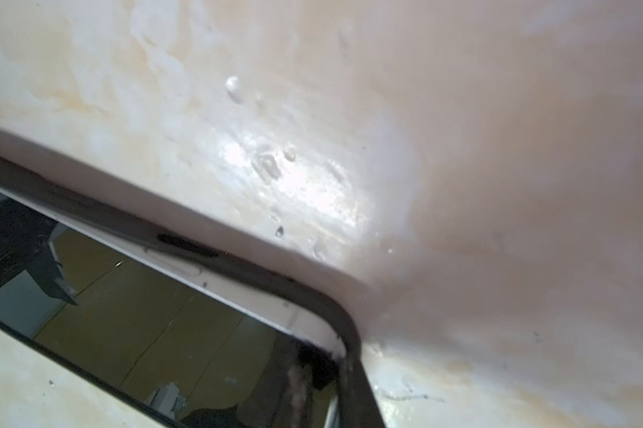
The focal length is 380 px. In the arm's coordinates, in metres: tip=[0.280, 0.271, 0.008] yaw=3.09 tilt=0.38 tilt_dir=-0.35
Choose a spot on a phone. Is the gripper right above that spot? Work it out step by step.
Phone: pixel (178, 325)
Spot straight below the gripper: (318, 376)
Gap right in the image ≈ -0.044 m
Gap up in the image ≈ -0.001 m
Image right, in the arm's axes = (cos(yaw), sin(yaw)) = (cos(3.09), sin(3.09)) = (-0.999, 0.052)
Image up, in the arm's axes = (-sin(yaw), cos(yaw)) = (-0.052, -0.999)
Move = gap right × image right + gap up × image up = -0.044 × (-0.999, 0.052) + (-0.001) × (-0.052, -0.999) = (0.044, -0.001) m
Goal = tip + move = (0.280, 0.271) + (0.044, -0.001) = (0.324, 0.270) m
Length of the move = √(0.044² + (-0.001)²) = 0.044 m
Lined up (within 0.02 m)? 0.044 ≥ 0.02, so no
